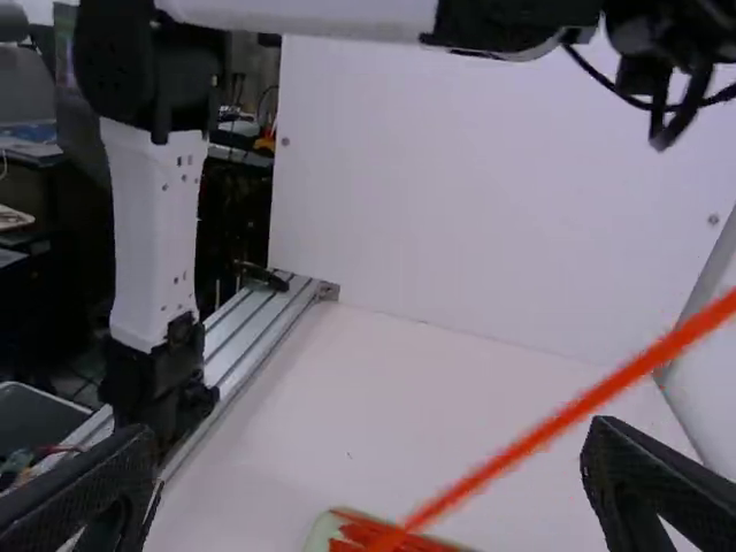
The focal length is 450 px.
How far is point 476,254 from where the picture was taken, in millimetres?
820 millimetres
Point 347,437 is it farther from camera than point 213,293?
Nope
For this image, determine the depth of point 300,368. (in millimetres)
707 millimetres
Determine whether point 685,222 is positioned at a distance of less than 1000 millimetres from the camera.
Yep
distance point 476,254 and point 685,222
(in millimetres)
337 millimetres
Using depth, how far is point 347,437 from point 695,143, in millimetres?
675 millimetres
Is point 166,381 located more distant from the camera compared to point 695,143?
Nope
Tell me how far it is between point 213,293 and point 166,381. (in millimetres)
1571 millimetres
